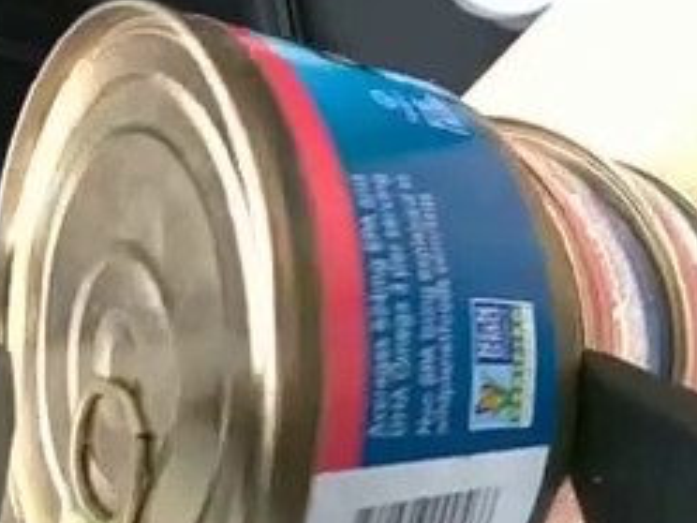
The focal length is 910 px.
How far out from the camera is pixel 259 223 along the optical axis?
0.091 metres

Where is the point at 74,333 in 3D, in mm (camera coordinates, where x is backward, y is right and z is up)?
(-120, -37, -10)

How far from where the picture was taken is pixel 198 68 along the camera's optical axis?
9.9 cm

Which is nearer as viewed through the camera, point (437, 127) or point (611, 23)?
point (437, 127)

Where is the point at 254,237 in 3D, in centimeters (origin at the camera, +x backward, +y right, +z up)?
(-9.2, -1.0, 0.2)

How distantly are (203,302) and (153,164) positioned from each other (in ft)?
0.065

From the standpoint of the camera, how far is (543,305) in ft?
0.370

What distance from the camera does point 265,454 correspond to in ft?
0.295

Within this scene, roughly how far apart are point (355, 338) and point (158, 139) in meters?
0.034

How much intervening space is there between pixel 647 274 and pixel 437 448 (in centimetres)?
7.2

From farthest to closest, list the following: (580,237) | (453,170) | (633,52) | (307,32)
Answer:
(307,32), (633,52), (580,237), (453,170)

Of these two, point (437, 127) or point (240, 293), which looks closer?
point (240, 293)

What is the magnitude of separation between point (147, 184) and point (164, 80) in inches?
0.49

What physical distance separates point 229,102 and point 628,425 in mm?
52

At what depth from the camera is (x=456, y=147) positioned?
0.372ft

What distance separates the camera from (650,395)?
9.5cm

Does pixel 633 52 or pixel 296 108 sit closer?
pixel 296 108

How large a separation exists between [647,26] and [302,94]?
17.5cm

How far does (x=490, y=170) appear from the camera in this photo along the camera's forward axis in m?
0.116

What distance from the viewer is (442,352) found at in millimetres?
101

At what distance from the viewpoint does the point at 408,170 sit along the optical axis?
0.104 metres

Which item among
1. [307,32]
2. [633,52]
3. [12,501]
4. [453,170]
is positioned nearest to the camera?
[12,501]

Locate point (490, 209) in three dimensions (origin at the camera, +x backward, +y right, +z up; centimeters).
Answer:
(-11.1, 1.6, 0.6)
